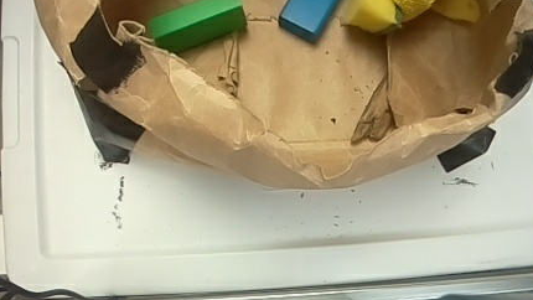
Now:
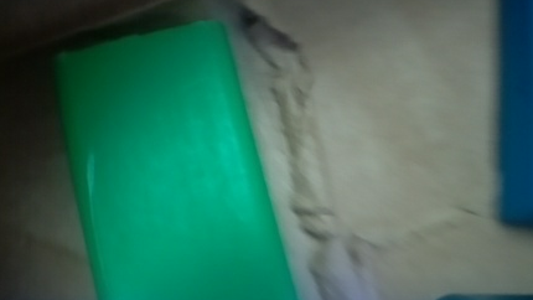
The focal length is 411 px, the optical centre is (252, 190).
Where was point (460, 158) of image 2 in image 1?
[279, 4]
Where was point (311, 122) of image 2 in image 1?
out of view
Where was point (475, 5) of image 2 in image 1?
out of view
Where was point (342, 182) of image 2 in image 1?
out of view
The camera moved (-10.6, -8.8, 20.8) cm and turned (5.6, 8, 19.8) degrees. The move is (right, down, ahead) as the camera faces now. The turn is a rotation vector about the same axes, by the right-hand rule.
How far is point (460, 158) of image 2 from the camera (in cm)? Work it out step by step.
Match in image 1: (279, 4)
Lens distortion: small
Corrected for the turn = (279, 4) rotated by (-5.6, -8, -19.8) degrees = (166, 60)
Disparity in x = 166 - 460 = -294 px
Pixels from centre = 166 - 252 = -86 px
Depth = (focal length · move right - pixels from centre · move ahead) / disparity = (411 · (-10.6) - (-86) · 20.8) / (-294) = (-4356.6 - (-1788.8)) / (-294) = -2567.8 / (-294) = 8.7 cm
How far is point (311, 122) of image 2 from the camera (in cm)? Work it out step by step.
Match in image 1: out of view, so can't triangulate
Estimated depth ≈ 8.2 cm
